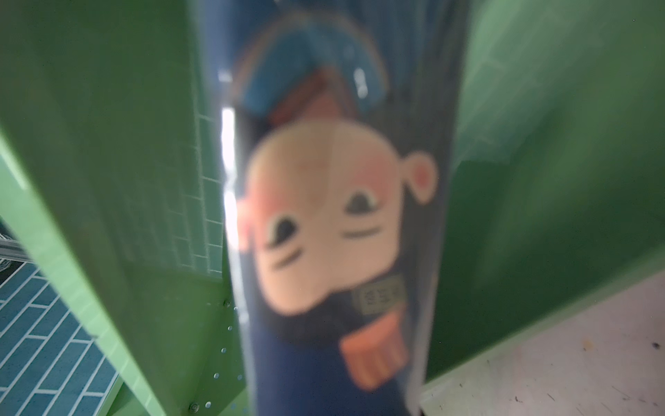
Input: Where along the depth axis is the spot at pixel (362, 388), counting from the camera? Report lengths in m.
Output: 0.056
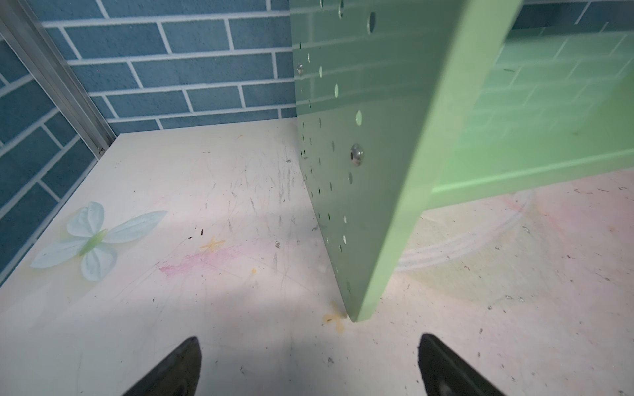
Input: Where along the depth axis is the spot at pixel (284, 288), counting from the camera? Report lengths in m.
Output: 0.192
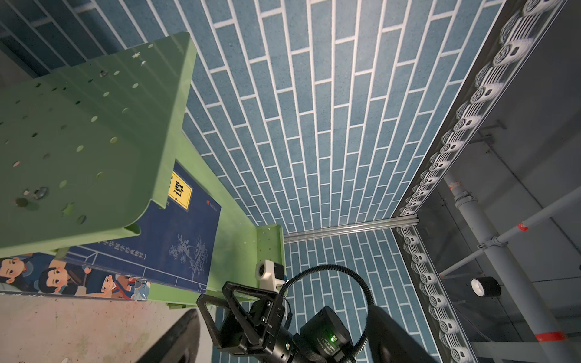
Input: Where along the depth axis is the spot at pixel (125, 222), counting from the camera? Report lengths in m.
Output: 0.116
